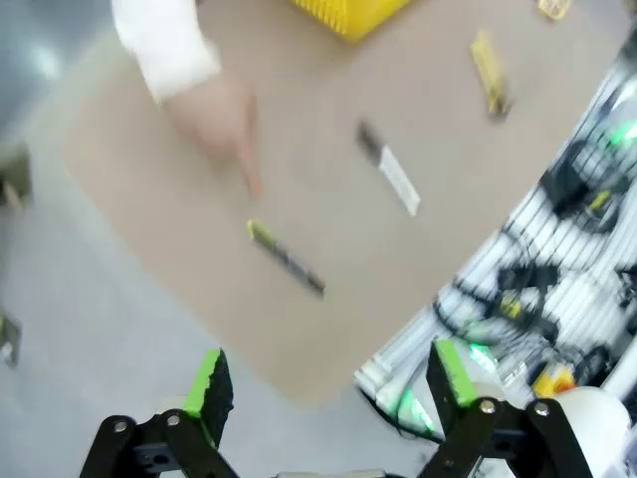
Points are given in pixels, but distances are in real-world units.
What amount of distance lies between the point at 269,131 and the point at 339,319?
0.265 metres

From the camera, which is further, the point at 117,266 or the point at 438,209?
the point at 117,266

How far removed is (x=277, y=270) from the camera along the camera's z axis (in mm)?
466

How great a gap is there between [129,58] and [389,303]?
1.746 feet

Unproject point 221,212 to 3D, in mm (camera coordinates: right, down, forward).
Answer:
(-126, -39, 463)

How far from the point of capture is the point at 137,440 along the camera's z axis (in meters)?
0.086

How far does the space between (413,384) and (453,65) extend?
1.753ft

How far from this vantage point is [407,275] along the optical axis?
1.538 ft

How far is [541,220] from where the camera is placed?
24.34 inches

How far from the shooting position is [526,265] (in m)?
0.604

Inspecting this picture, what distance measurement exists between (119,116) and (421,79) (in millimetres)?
444

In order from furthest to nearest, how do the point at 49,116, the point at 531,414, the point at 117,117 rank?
the point at 49,116
the point at 117,117
the point at 531,414

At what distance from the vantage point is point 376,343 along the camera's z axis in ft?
1.547

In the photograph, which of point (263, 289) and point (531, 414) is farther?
point (263, 289)

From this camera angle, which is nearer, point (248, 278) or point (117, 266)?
point (248, 278)

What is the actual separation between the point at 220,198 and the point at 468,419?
42.7cm

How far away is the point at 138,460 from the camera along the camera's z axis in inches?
3.34

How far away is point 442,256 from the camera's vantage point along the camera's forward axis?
469mm

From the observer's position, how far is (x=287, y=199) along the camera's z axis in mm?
464

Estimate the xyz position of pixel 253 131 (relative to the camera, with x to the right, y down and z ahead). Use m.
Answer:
(-0.085, -0.147, 0.461)

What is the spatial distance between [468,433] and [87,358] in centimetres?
172.8

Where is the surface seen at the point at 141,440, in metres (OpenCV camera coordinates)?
(-0.052, 0.059, 0.087)

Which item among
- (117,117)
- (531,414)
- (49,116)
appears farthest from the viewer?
(49,116)
